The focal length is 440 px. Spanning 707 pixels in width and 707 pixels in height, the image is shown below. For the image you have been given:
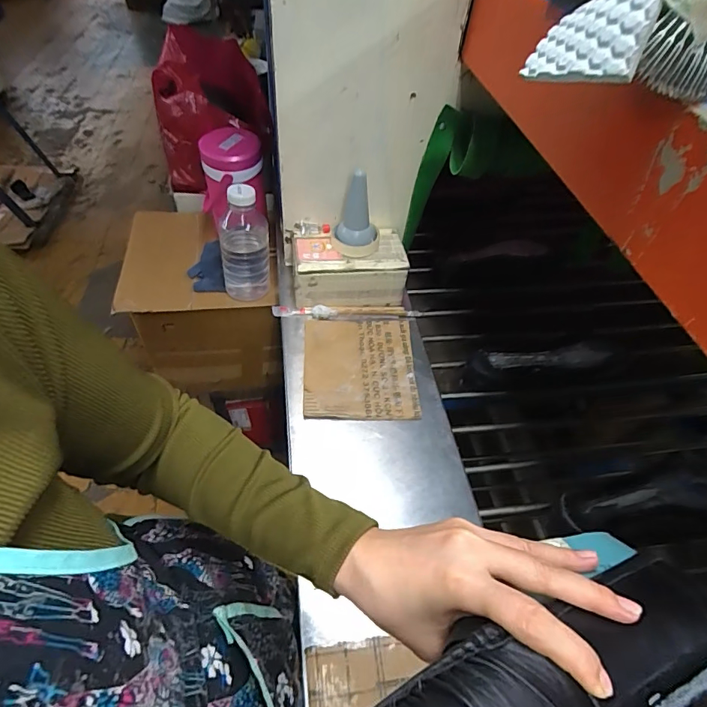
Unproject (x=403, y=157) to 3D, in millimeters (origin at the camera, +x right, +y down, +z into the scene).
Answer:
(83, -326, 725)

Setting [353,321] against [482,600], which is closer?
[482,600]

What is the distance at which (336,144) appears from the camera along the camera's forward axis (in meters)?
0.715

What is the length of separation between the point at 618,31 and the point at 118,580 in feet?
1.316

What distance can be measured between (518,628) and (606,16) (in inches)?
13.88

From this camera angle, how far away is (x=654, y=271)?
31.4 cm

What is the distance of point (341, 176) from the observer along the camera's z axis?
75.9cm

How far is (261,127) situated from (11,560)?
101.7cm

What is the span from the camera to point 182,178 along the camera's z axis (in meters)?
1.075

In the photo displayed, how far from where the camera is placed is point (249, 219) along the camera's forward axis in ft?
2.705

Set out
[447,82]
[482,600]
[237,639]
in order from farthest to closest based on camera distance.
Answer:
[447,82] → [237,639] → [482,600]

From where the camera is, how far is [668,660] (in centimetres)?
23.0

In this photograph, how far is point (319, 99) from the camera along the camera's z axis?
2.156 feet

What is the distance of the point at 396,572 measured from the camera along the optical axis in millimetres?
261

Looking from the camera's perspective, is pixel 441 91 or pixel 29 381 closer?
pixel 29 381

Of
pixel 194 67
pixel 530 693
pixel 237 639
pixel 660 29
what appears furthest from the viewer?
pixel 194 67

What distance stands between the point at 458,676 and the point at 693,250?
283 mm

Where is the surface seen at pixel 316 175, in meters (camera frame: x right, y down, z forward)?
(-0.065, -0.313, 0.764)

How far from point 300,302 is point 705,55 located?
60.6cm

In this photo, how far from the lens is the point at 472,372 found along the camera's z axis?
0.734 m

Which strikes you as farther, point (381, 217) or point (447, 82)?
point (381, 217)

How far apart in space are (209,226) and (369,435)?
0.640 metres

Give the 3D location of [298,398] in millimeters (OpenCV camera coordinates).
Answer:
(-84, 67, 671)
